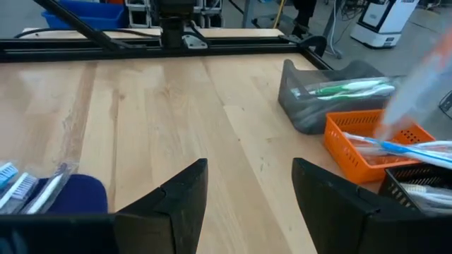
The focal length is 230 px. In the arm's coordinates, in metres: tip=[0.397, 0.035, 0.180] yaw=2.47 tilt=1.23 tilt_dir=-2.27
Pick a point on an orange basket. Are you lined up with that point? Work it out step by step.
Orange basket: at (357, 123)
Where the gripper would land if it went straight down: below the image
Error right in the image ≈ 0.224 m
Error up in the image ≈ 0.231 m
Image right, in the arm's axes = (cos(yaw), sin(yaw)) = (cos(2.47), sin(2.47)) = (-0.783, 0.622)
Image up, in the arm's axes = (-sin(yaw), cos(yaw)) = (-0.622, -0.783)
Move = error right × image right + error up × image up = 0.224 × (-0.783, 0.622) + 0.231 × (-0.622, -0.783) = (-0.319, -0.042) m
New position = tip + move = (0.397, 0.035) + (-0.319, -0.042) = (0.078, -0.007) m
Distance to move = √((-0.319)² + (-0.042)²) = 0.322 m
Lined up (within 0.02 m)? 0.322 ≥ 0.02, so no
